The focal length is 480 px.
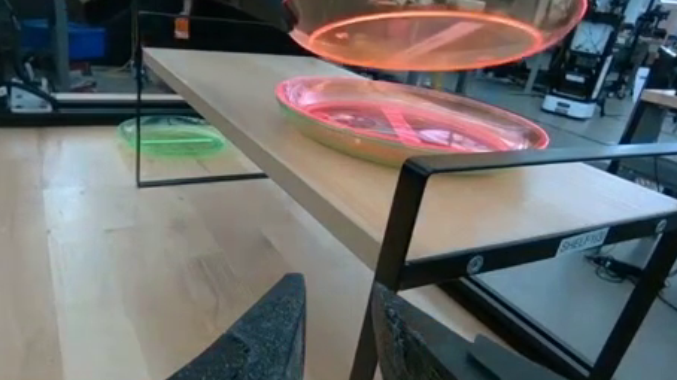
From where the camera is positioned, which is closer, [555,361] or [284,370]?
[284,370]

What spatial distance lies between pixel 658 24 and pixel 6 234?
547.5 cm

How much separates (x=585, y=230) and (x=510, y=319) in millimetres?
197

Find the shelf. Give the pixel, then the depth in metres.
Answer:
(252, 94), 0.340 metres

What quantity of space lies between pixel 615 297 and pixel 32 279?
225.7 centimetres

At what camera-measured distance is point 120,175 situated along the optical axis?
1.693 feet

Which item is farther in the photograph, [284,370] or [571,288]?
[571,288]

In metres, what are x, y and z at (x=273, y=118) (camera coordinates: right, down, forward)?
(-0.040, -0.043, 0.292)

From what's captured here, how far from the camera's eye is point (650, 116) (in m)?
2.342

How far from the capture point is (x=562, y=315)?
1.878 m

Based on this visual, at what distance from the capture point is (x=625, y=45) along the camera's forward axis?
16.003ft

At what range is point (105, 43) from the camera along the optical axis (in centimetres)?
330.4

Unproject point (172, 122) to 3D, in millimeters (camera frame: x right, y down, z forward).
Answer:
(-238, -96, 667)

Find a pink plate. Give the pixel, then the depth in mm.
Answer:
(412, 115), 330 mm

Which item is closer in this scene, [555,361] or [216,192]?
[555,361]

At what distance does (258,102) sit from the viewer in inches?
12.60

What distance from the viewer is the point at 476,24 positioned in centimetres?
21.2

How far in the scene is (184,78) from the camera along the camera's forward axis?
1.149 ft

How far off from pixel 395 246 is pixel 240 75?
0.928 feet
